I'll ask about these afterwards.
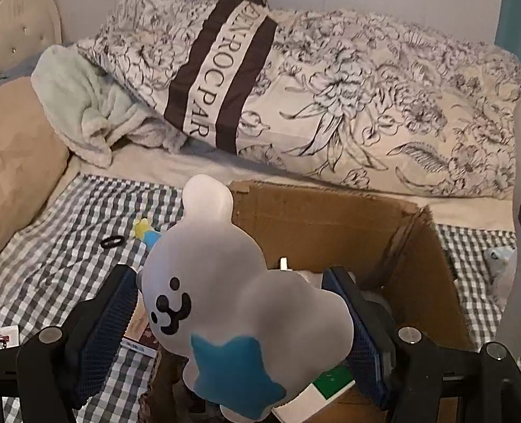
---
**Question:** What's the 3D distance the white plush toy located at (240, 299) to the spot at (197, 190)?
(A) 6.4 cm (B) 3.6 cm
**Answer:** B

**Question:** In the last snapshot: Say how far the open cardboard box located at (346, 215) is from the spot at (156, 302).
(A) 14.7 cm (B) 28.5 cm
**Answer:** B

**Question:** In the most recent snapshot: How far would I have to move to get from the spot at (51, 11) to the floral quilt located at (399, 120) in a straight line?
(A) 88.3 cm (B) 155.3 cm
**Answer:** B

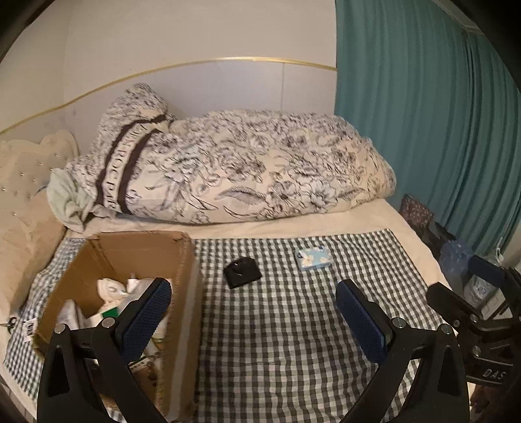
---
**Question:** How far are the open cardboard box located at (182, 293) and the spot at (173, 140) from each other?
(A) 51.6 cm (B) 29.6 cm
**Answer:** A

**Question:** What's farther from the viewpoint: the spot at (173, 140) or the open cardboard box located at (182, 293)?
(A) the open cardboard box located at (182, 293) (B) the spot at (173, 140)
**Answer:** B

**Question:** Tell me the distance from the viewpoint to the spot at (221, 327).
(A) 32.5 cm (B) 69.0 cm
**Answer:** A

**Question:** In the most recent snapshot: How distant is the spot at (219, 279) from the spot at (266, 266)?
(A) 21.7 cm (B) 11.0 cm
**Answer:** B

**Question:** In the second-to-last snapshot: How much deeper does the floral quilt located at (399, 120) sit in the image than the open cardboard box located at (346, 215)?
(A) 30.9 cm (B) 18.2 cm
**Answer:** B

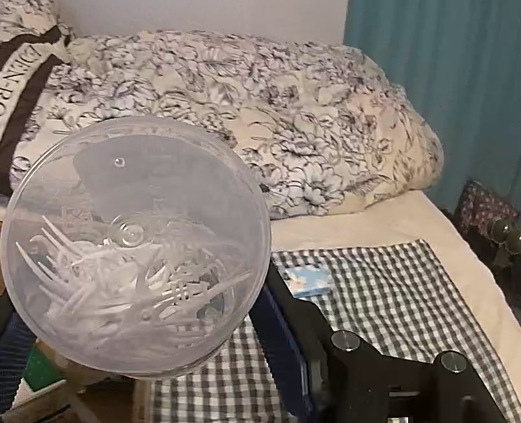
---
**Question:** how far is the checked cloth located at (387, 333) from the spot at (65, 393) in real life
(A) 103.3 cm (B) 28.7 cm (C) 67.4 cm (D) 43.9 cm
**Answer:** D

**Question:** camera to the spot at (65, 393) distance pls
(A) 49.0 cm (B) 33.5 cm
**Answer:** B

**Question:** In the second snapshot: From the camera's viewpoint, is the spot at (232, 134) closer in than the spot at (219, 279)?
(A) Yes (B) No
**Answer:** B

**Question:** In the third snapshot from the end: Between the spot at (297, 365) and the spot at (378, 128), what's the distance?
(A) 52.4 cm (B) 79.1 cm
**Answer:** A

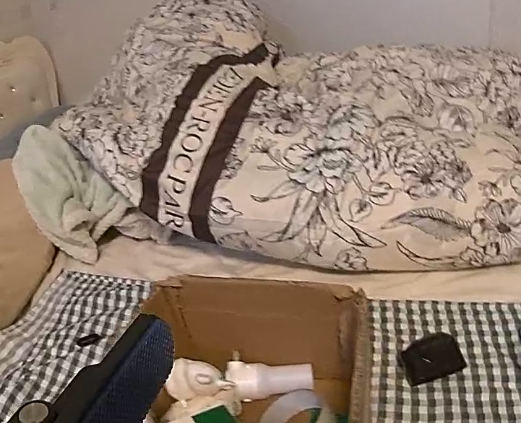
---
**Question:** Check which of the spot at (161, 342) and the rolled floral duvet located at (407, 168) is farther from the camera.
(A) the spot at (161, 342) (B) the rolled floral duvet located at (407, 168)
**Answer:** B

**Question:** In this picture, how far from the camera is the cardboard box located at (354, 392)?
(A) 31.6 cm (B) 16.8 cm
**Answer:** A

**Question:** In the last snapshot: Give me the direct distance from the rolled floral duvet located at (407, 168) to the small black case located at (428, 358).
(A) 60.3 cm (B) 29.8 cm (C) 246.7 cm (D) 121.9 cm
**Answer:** B

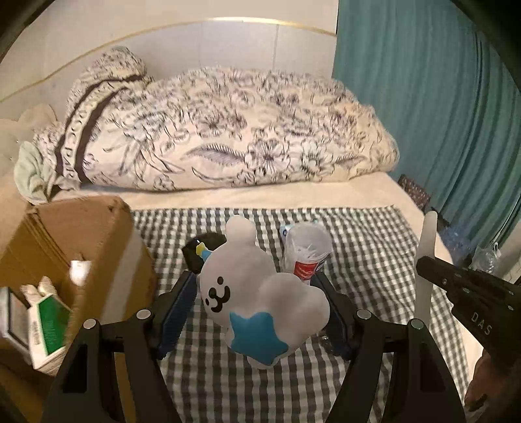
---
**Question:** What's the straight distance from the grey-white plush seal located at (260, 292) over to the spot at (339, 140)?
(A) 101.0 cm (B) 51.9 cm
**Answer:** B

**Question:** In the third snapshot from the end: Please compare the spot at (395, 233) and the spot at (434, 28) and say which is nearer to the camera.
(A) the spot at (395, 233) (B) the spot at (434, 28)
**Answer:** A

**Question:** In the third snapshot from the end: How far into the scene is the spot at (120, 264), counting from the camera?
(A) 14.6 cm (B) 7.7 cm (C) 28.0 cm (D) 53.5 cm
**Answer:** B

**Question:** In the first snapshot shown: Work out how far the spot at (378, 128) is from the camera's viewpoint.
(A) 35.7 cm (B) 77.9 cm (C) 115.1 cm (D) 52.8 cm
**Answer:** D

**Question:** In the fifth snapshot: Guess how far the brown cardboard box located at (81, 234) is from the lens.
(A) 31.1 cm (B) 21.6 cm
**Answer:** B

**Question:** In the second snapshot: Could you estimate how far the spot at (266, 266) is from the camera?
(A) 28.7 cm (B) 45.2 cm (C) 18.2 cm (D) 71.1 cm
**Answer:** B

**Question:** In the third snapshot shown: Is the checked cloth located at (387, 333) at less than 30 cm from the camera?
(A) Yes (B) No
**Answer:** B

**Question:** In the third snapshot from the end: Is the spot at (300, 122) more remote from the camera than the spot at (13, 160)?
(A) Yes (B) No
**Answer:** A

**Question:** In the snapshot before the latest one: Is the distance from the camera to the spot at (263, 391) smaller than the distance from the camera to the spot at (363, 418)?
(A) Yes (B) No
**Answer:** B

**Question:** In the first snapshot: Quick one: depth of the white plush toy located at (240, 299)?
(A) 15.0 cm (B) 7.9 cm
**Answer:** B

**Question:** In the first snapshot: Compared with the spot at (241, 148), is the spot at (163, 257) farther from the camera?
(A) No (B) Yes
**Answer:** A

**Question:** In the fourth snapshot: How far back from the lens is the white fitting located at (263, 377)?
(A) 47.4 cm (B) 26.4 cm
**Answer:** A

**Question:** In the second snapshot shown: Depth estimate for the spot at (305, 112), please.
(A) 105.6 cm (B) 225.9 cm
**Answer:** A

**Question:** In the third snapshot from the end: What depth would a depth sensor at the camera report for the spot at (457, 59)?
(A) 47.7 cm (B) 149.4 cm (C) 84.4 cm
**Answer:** B

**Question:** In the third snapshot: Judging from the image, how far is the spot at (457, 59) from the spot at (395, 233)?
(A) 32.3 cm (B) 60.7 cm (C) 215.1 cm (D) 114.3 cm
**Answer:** D

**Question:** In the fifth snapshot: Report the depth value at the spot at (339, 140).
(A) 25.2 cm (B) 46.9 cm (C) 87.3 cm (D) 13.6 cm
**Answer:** B

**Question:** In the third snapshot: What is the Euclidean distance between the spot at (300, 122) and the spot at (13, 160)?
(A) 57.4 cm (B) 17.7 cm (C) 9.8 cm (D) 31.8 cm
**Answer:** A

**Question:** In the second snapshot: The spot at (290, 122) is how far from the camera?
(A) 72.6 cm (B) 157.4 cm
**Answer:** A

